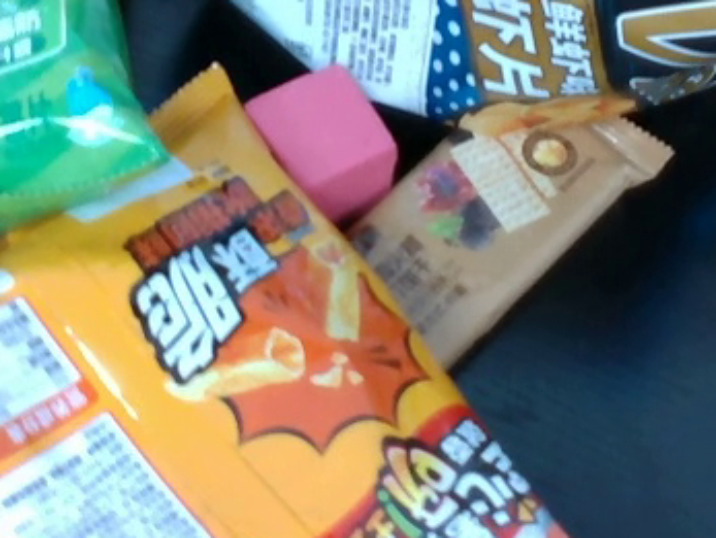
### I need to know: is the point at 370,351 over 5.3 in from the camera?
yes

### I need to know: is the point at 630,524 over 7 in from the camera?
yes

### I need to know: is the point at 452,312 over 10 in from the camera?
yes

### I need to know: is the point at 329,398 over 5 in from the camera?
yes

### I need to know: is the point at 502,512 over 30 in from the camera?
no

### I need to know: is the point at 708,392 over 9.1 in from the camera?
yes

